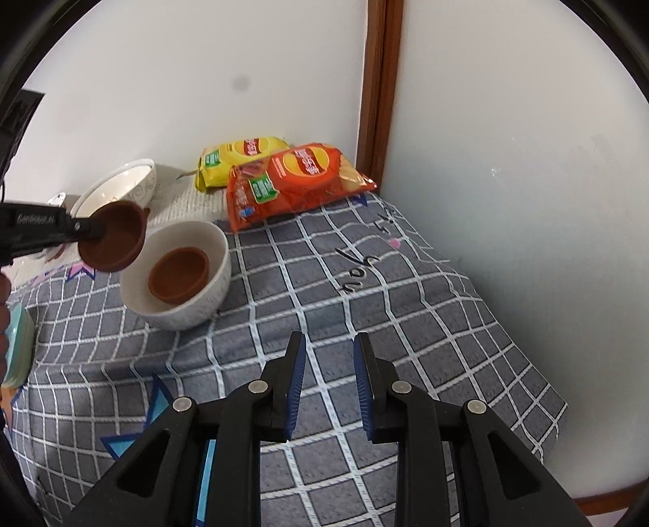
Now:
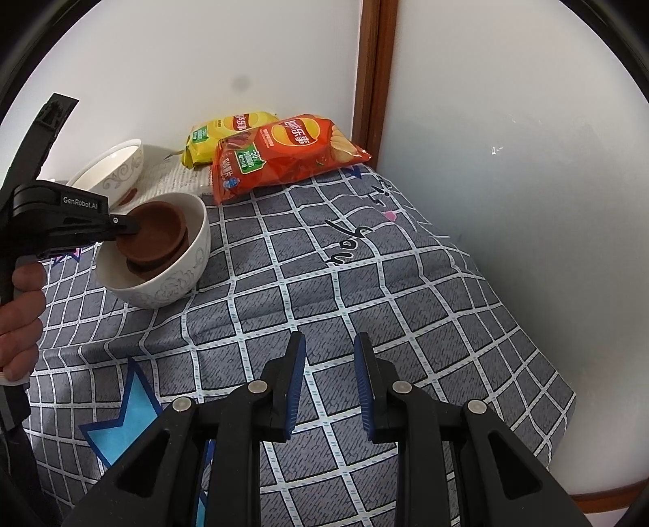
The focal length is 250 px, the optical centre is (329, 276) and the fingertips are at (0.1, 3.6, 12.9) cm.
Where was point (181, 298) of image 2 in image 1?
[204, 321]
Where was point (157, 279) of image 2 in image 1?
[184, 307]
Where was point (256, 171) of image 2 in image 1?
[270, 201]
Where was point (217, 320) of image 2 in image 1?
[240, 343]
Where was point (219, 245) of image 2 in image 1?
[236, 272]
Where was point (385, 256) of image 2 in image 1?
[390, 284]
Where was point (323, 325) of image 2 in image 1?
[336, 347]
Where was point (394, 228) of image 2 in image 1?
[398, 257]
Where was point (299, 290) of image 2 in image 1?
[314, 316]
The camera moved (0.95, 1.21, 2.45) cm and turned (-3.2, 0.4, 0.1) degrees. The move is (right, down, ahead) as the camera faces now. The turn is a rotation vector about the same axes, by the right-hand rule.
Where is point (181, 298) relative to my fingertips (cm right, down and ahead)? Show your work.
Match in image 1: (204, 321)
Lens distortion: too large to triangulate
Estimated depth ≈ 19.0 cm
Right of the camera ≈ -12.9 cm
Down from the camera ≈ 1.9 cm
From the fingertips = (right, down, depth) − fingertips = (-12.9, 1.9, 19.0) − (0.1, 3.6, 12.9) = (-13.0, -1.7, 6.1) cm
Between the fingers? no
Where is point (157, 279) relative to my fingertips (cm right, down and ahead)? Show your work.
Match in image 1: (184, 307)
Lens distortion: too large to triangulate
Estimated depth ≈ 14.9 cm
Right of the camera ≈ -12.4 cm
Down from the camera ≈ 0.3 cm
From the fingertips = (right, down, depth) − fingertips = (-12.4, 0.3, 14.9) − (0.1, 3.6, 12.9) = (-12.5, -3.3, 2.0) cm
Between the fingers? no
